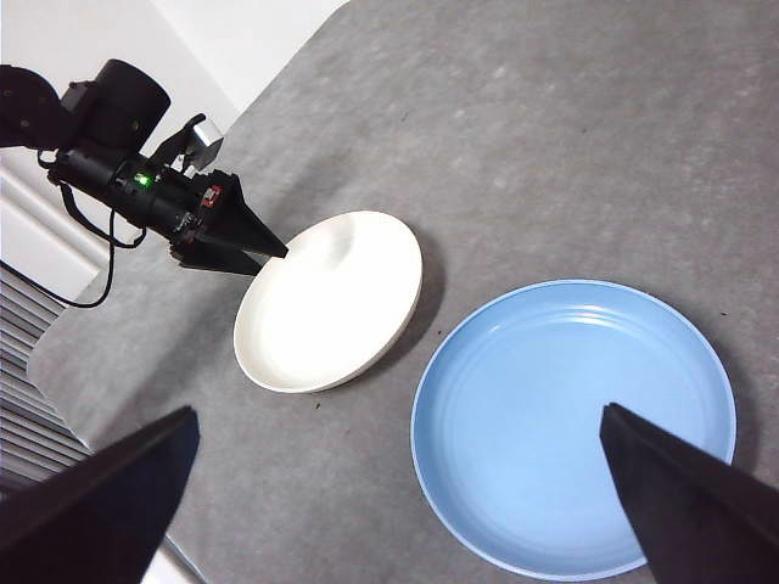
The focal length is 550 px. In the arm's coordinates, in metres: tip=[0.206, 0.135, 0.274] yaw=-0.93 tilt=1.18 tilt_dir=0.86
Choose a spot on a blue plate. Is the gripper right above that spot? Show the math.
Blue plate: at (572, 426)
Where the gripper would land: below the picture
Offset right in the picture ≈ 0.003 m
Offset up in the picture ≈ 0.118 m
Picture right, in the arm's axes = (cos(yaw), sin(yaw)) = (cos(-0.93), sin(-0.93)) = (0.598, -0.802)
Picture up, in the arm's axes = (-sin(yaw), cos(yaw)) = (0.802, 0.598)
Move = offset right × picture right + offset up × picture up = 0.003 × (0.598, -0.802) + 0.118 × (0.802, 0.598) = (0.096, 0.068) m
Goal = tip + move = (0.206, 0.135) + (0.096, 0.068) = (0.302, 0.203) m
Distance to move = √(0.096² + 0.068²) = 0.118 m
Lined up (within 0.02 m)? 0.118 ≥ 0.02, so no
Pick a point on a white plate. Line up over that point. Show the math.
White plate: at (330, 301)
Where the gripper would land: below the picture
Offset right in the picture ≈ -0.187 m
Offset up in the picture ≈ 0.291 m
Picture right, in the arm's axes = (cos(yaw), sin(yaw)) = (cos(-0.93), sin(-0.93)) = (0.598, -0.802)
Picture up, in the arm's axes = (-sin(yaw), cos(yaw)) = (0.802, 0.598)
Move = offset right × picture right + offset up × picture up = -0.187 × (0.598, -0.802) + 0.291 × (0.802, 0.598) = (0.122, 0.324) m
Goal = tip + move = (0.206, 0.135) + (0.122, 0.324) = (0.328, 0.459) m
Distance to move = √(0.122² + 0.324²) = 0.346 m
Lined up to begin with (within 0.02 m)? 0.346 ≥ 0.02, so no
